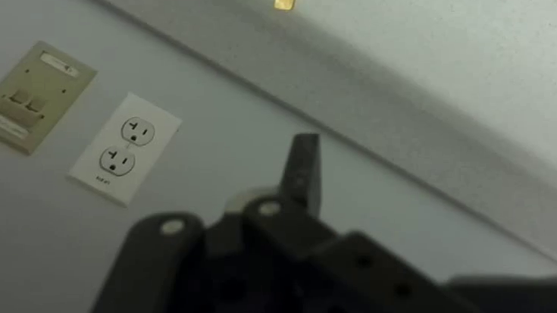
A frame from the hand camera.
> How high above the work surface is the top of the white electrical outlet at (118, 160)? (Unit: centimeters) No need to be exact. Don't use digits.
twenty-eight centimetres
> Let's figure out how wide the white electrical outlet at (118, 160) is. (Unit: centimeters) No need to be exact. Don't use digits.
seven centimetres
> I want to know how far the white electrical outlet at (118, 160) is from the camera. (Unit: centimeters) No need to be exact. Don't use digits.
fifty-nine centimetres
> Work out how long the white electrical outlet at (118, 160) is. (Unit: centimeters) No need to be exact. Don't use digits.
eleven centimetres
